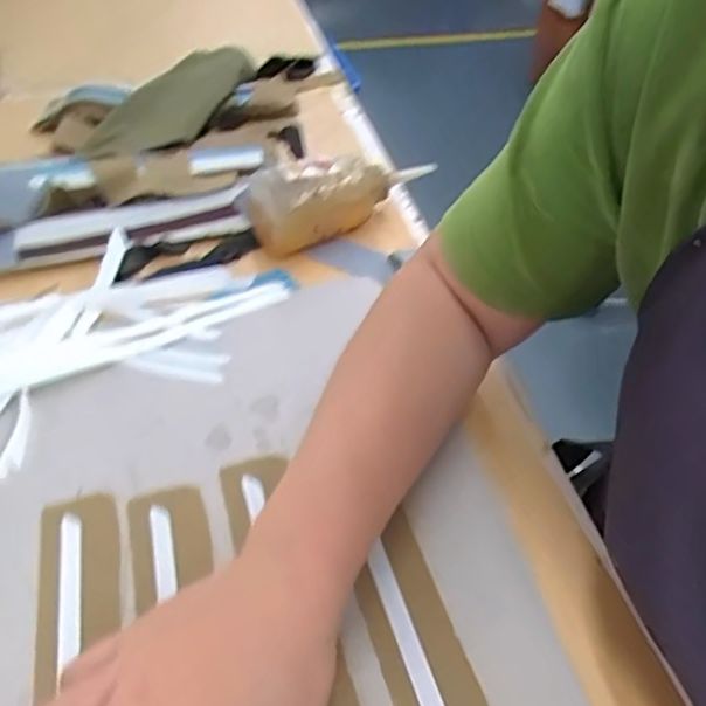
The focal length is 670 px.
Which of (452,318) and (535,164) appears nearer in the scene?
(535,164)

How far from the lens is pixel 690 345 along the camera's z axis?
24.8 centimetres

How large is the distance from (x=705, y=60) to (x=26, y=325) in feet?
1.390

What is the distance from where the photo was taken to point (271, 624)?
0.270 metres

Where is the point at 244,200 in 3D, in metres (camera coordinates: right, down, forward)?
(-0.090, -0.127, 0.562)

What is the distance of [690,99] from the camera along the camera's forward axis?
0.230 metres

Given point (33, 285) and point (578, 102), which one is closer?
point (578, 102)

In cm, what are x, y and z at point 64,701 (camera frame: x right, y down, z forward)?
(-10.8, 13.1, 25.2)

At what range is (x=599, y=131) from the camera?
0.859 feet

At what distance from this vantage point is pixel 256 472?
0.387 m

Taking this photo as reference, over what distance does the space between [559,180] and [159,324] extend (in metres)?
0.301

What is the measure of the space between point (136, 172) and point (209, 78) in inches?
7.79

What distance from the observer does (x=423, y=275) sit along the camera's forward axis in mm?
356

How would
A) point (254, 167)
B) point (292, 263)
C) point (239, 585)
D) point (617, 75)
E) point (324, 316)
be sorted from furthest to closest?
1. point (254, 167)
2. point (292, 263)
3. point (324, 316)
4. point (239, 585)
5. point (617, 75)

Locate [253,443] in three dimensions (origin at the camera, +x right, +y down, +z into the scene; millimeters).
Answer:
(-60, 54, 401)

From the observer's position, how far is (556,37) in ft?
7.433

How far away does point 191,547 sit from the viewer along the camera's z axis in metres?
0.372

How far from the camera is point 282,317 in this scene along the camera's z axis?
1.599 ft

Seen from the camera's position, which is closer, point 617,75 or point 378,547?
point 617,75

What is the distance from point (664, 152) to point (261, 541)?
8.79 inches

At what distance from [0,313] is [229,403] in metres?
0.178

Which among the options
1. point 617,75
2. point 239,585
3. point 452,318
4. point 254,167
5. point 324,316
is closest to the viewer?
point 617,75

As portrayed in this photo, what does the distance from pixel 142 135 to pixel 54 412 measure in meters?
0.346
